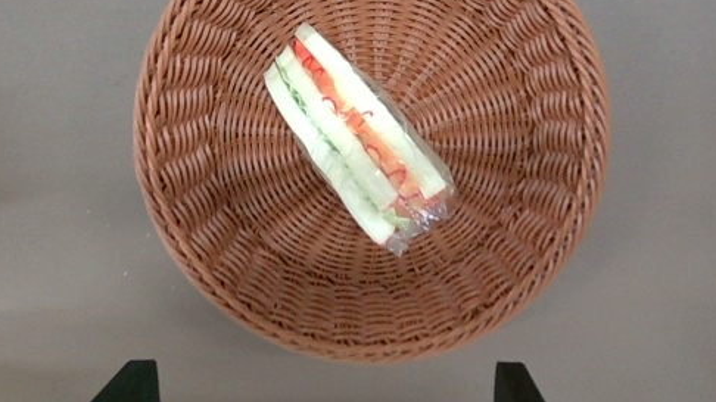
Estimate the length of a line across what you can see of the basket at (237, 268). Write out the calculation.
True size ≈ 28.7 cm
Edges: (161, 21), (583, 231)
Apparent size = sqrt((583 - 161)^2 + (231 - 21)^2) = 471 px
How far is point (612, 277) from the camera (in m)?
0.43
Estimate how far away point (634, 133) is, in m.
0.41
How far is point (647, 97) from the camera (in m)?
0.40
